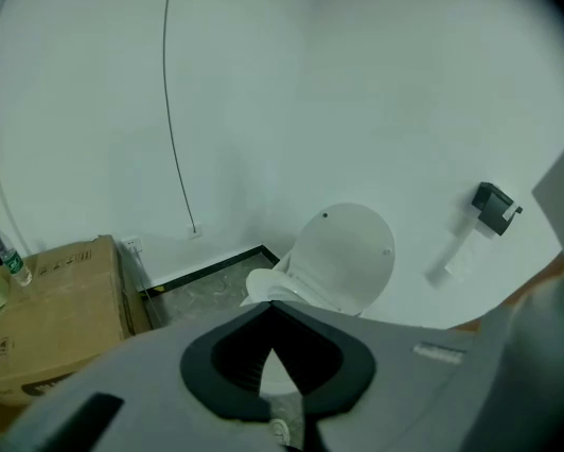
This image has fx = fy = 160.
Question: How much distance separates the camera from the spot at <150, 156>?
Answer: Around 0.479 m.

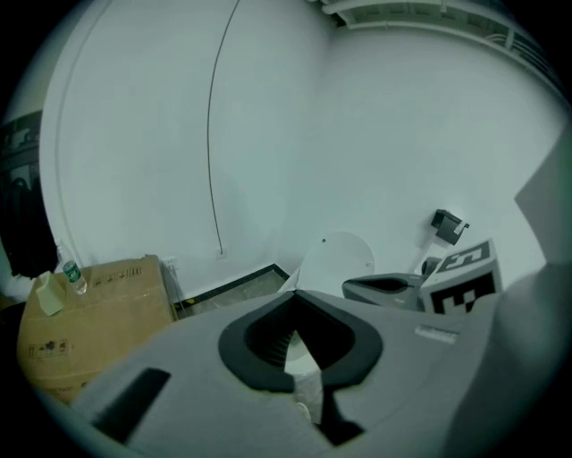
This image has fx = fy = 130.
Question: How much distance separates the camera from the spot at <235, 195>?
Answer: Around 0.783 m.

